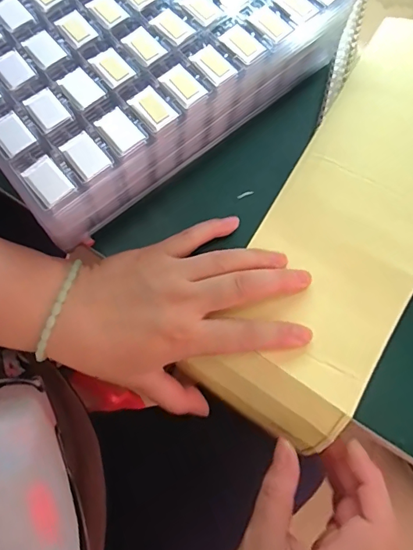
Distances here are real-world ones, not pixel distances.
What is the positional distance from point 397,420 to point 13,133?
302mm

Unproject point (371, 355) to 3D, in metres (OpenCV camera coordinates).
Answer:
(0.107, 0.046, 0.314)

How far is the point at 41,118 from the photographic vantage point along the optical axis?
10.04 inches

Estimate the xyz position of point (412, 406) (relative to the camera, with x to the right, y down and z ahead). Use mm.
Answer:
(129, 76, 313)

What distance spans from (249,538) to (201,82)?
28.5cm

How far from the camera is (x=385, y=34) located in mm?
320

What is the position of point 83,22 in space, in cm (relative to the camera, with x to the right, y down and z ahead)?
(-8.7, -17.8, 26.8)

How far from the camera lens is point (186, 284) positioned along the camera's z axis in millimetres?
292

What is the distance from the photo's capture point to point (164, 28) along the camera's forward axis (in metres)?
0.270

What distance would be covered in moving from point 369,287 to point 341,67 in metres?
0.188

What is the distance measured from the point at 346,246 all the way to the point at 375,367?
79 millimetres

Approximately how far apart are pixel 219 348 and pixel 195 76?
179mm

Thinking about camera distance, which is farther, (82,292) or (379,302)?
(379,302)

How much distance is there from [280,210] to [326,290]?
64 millimetres

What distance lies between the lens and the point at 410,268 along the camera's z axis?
312 millimetres

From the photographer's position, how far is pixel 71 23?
0.270m

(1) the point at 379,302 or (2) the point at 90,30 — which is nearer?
(2) the point at 90,30

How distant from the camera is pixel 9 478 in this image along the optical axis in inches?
9.67

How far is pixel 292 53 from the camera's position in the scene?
284 mm

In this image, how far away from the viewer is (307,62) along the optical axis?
1.094ft
